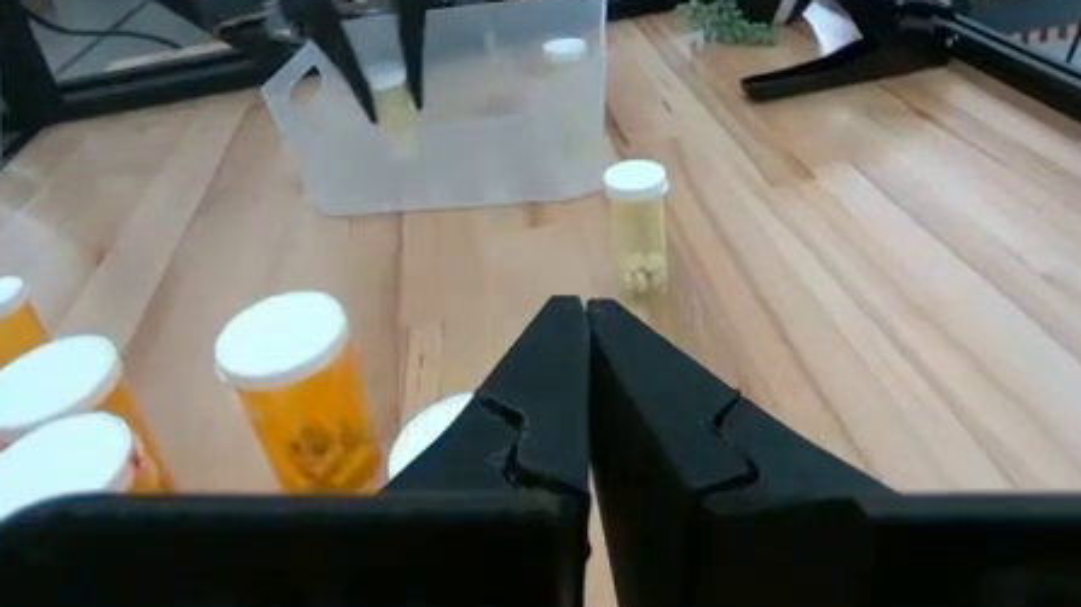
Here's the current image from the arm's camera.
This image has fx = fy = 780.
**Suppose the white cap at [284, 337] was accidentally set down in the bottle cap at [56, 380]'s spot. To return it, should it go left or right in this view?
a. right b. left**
a

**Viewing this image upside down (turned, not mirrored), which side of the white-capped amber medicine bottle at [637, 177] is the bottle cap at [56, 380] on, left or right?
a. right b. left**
a

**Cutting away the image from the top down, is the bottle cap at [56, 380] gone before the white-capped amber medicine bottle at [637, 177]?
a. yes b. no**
b

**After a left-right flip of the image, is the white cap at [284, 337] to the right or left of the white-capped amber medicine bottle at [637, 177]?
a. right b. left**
a

